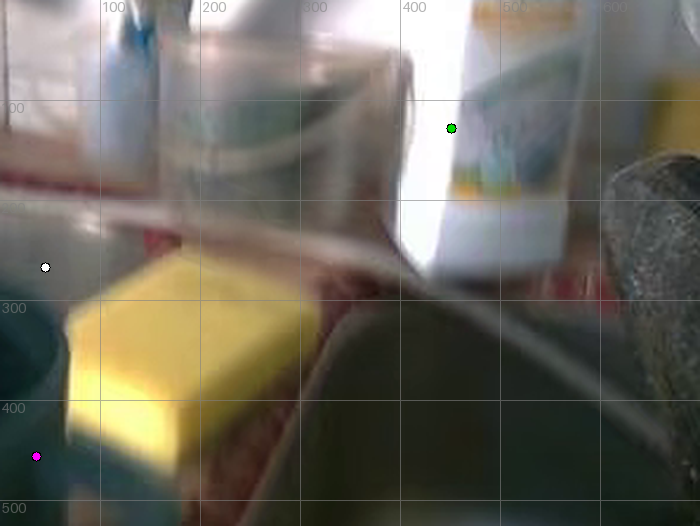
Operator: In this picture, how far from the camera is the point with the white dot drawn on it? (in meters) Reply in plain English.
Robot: The depth is 0.521 metres.
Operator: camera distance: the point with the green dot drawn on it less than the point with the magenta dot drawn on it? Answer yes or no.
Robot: No
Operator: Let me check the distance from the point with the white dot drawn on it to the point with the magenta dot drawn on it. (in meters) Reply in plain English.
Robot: It comes to 0.345 metres.
